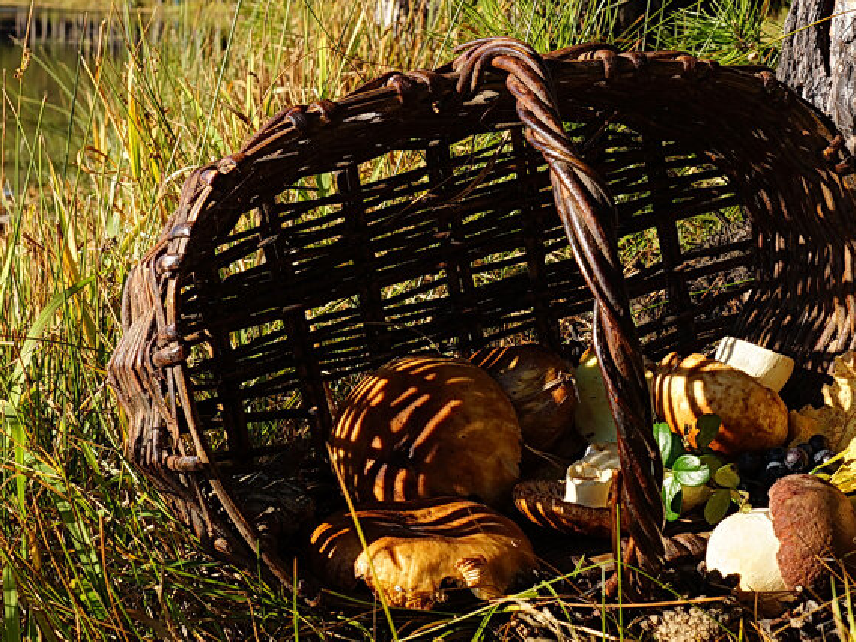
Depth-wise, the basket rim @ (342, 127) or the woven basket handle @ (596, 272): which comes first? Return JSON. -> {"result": "woven basket handle"}
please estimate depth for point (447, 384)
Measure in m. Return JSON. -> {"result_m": 0.898}
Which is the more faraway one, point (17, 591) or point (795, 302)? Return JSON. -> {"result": "point (795, 302)"}
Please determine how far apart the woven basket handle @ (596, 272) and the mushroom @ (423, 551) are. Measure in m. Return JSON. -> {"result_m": 0.175}
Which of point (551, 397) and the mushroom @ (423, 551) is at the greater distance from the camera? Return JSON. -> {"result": "point (551, 397)"}
